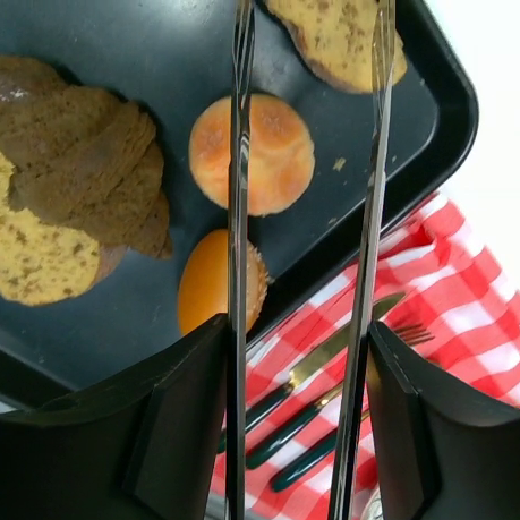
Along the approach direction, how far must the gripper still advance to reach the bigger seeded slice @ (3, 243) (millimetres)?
I'd say 80 millimetres.
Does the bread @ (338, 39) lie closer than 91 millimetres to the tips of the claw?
no
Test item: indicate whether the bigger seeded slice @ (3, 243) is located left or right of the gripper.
Left.
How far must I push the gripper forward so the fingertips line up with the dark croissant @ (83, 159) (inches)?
Approximately 3.0 inches.
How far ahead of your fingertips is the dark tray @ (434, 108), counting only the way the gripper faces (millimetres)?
Roughly 172 millimetres ahead of the tips.
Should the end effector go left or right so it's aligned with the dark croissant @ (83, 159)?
The answer is left.
